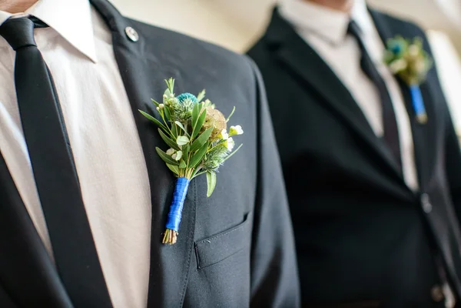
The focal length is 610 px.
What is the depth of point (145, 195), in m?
0.676
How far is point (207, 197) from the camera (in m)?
0.702
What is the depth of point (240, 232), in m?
0.728
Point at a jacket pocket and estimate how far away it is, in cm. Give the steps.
Pixel: (223, 243)
Edges: (197, 261), (251, 224)
Size in the image = sqrt((251 - 197)^2 + (261 - 224)^2) = 65 px
Real size ≈ 7.6 cm
Distance = focal length * real size / size in the image = 610 * 7.6 / 65 = 71.3 cm
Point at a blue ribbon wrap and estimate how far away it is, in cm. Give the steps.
Pixel: (177, 203)
Edges: (172, 229), (184, 178)
Size in the image = sqrt((184 - 172)^2 + (229 - 178)^2) = 52 px
Real size ≈ 5.7 cm
Distance = focal length * real size / size in the image = 610 * 5.7 / 52 = 66.9 cm
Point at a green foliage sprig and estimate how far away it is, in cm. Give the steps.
Pixel: (193, 135)
Edges: (165, 81), (214, 187)
Size in the image = sqrt((214 - 165)^2 + (187 - 81)^2) = 117 px
Real size ≈ 12.8 cm
Distance = focal length * real size / size in the image = 610 * 12.8 / 117 = 66.7 cm
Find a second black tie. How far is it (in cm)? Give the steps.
Pixel: (383, 96)
Edges: (353, 21), (401, 170)
Size in the image = sqrt((401 - 353)^2 + (170 - 21)^2) = 157 px
Real size ≈ 26.9 cm
Distance = focal length * real size / size in the image = 610 * 26.9 / 157 = 104.5 cm
